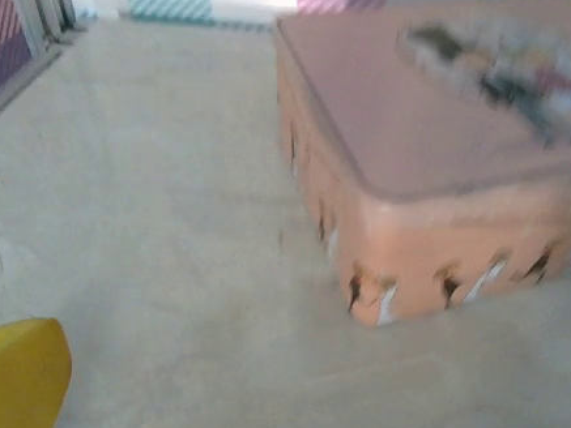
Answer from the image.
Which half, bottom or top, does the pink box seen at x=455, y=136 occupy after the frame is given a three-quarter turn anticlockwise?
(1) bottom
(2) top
1
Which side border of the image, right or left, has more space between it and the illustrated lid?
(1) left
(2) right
1
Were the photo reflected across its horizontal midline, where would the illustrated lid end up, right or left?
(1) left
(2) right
2
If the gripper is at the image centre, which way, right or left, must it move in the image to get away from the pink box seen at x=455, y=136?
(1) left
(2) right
1
